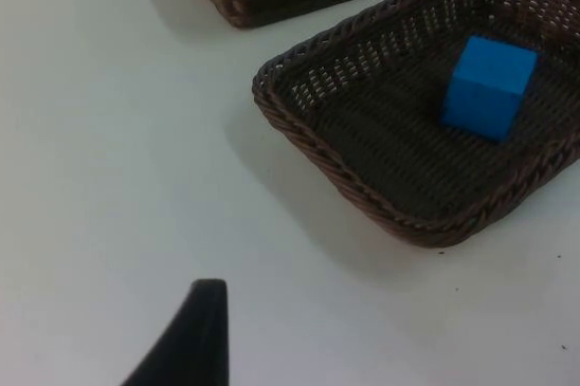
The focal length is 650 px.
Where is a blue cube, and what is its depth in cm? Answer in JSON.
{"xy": [488, 88], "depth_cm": 45.9}
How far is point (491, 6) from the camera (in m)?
0.578
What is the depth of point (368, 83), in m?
0.534
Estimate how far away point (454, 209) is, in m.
0.450
